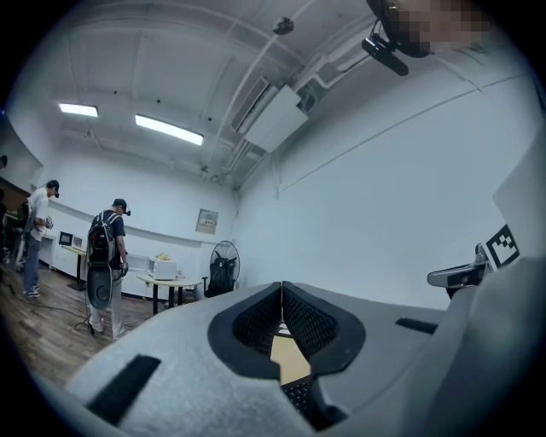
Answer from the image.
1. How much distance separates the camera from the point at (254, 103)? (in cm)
125.9 centimetres.
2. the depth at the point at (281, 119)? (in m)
1.432 metres.
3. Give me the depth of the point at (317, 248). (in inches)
45.6 inches.
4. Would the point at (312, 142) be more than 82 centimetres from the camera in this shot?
Yes.
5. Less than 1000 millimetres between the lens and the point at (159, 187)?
No.
